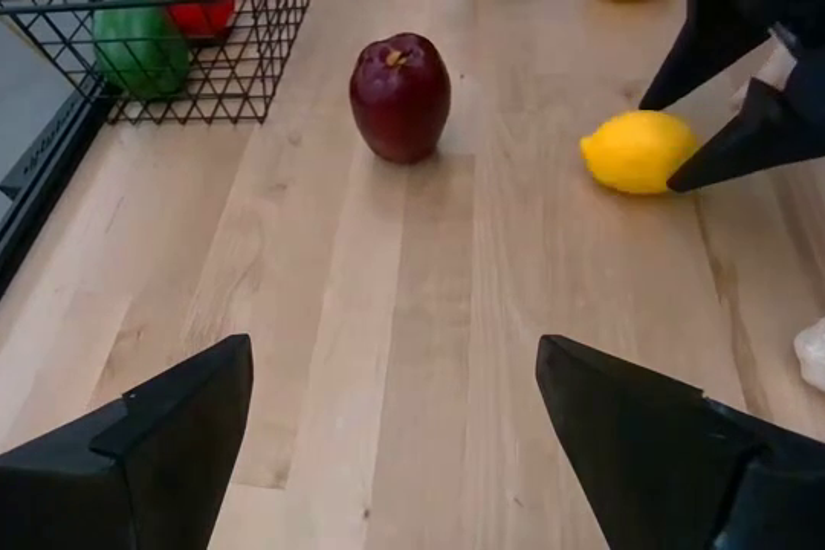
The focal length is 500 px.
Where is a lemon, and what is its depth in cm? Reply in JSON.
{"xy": [642, 144], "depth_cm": 30.3}
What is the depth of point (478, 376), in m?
0.282
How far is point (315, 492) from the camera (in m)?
0.264
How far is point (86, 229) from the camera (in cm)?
39.7
